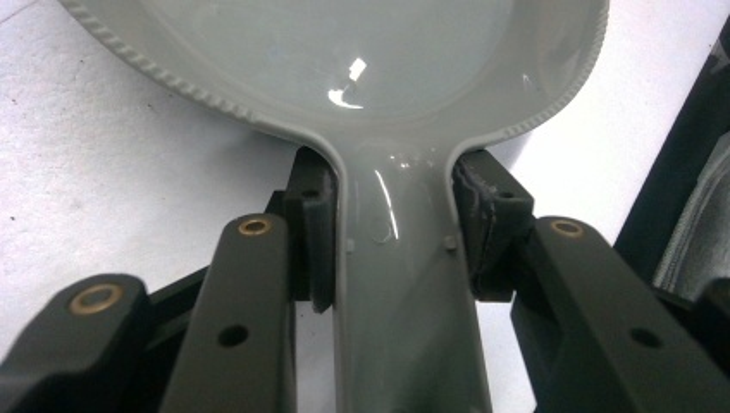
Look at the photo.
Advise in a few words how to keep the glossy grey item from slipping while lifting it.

Grip its narrow part firmly from both sides.

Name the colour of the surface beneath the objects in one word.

White

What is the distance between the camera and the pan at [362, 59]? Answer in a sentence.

Looking through the camera, the pan at [362, 59] is about 12.0 cm away.

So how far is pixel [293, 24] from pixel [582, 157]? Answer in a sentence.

The real-world distance between pixel [293, 24] and pixel [582, 157] is approximately 12.3 cm.

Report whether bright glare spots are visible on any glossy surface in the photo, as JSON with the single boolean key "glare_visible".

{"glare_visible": true}

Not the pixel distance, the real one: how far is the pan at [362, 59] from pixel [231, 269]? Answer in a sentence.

The 3D distance between the pan at [362, 59] and pixel [231, 269] comes to 8.3 cm.

